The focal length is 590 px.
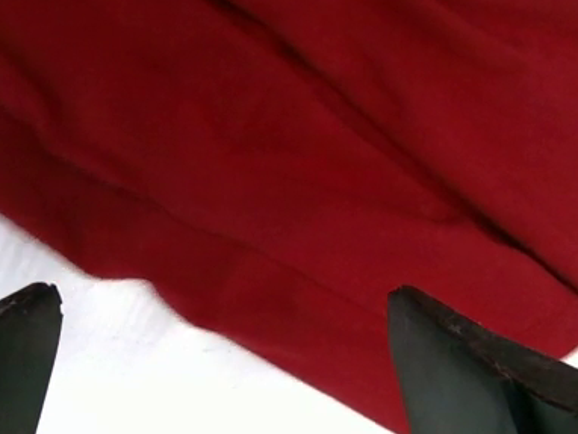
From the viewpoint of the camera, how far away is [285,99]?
6.91 inches

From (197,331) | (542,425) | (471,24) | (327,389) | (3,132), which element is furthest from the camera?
(327,389)

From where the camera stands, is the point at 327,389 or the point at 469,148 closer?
the point at 469,148

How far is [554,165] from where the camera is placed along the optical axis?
0.704 feet

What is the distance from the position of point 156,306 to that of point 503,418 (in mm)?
140

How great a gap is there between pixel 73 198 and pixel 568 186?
0.566 feet

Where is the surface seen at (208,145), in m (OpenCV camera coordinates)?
(-0.024, -0.021, 0.173)

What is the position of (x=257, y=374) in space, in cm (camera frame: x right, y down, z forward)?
(-1.2, 6.2, 23.2)

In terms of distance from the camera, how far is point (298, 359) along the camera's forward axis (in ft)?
0.731

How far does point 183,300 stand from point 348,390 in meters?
0.083

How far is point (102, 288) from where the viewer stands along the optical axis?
0.193 m

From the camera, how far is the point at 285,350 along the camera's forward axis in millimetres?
219

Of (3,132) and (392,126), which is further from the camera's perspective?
(392,126)

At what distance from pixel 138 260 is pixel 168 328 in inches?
1.46

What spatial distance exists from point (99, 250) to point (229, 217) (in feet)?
0.135

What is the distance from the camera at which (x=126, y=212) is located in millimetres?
176

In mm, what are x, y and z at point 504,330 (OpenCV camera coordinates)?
(85, 45, 240)

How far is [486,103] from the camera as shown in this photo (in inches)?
7.82

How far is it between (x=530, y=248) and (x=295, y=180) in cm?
10.0

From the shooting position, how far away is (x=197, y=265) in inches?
7.55

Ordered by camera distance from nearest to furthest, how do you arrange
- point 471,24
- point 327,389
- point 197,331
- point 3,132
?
point 3,132
point 471,24
point 197,331
point 327,389

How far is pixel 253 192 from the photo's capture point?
0.603 ft

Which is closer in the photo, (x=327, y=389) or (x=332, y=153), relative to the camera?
(x=332, y=153)
